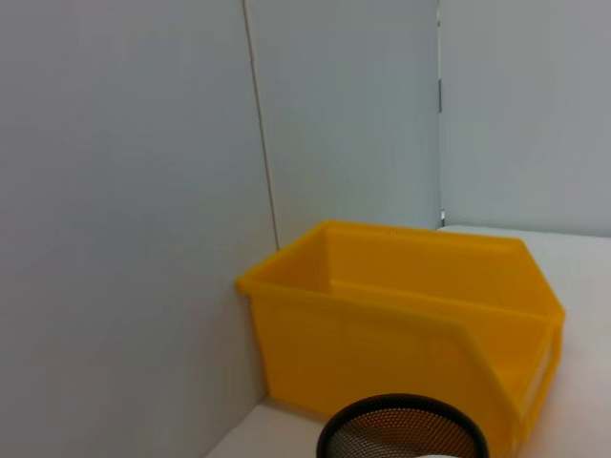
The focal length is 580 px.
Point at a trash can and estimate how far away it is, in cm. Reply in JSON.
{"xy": [410, 325], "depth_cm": 37.6}
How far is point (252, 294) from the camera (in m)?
0.449
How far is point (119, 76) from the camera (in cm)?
34.4
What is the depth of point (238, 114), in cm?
43.7
